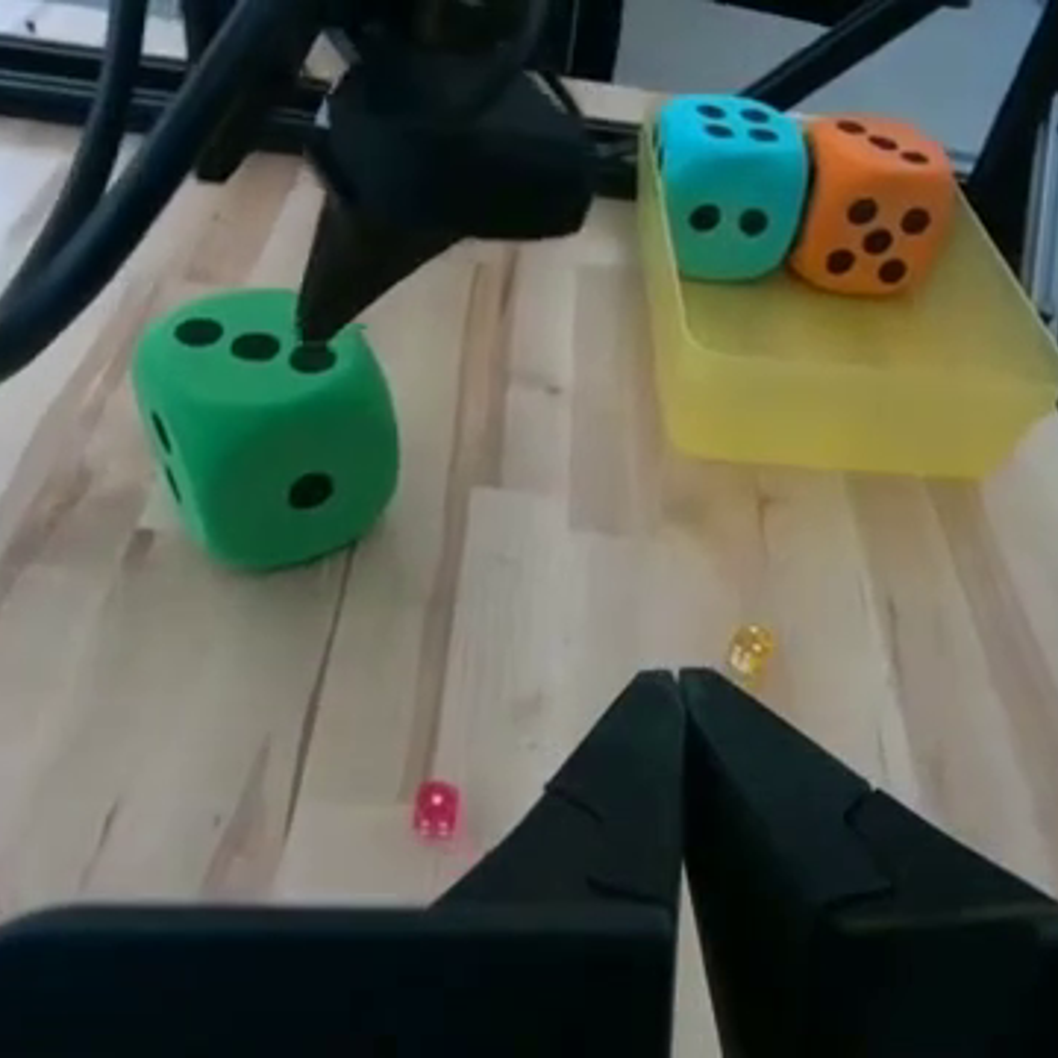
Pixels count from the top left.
the translucent yellow bin near <809, 380> distance from the teal die near <733, 145>:
171 millimetres
proximity winner the translucent yellow bin vs the teal die near <733, 145>:
the translucent yellow bin
measured depth of the orange-red die near <883, 201>:
530 millimetres
the orange-red die near <883, 201> - width:
86 millimetres
the teal die near <733, 145>_width:
79 millimetres
